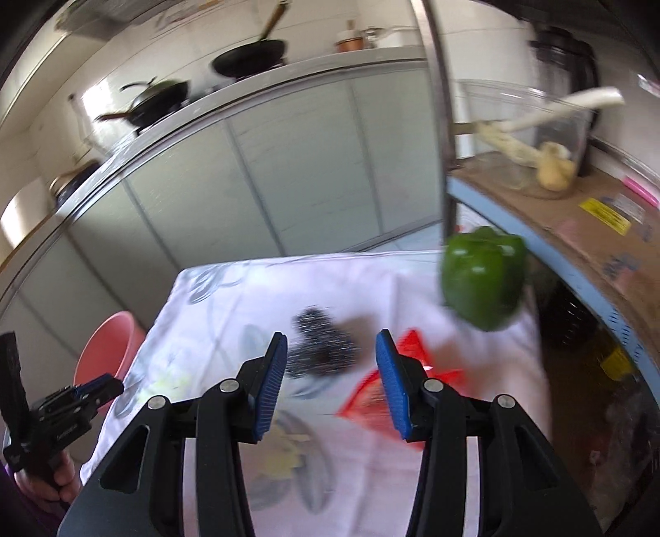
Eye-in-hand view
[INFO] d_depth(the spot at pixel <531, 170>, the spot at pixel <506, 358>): 11.0 centimetres
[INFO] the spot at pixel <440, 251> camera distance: 26.6 centimetres
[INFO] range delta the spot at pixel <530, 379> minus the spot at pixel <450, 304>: -7.1 centimetres
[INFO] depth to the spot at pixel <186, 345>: 29.0 centimetres
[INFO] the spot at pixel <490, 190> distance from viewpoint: 29.8 centimetres
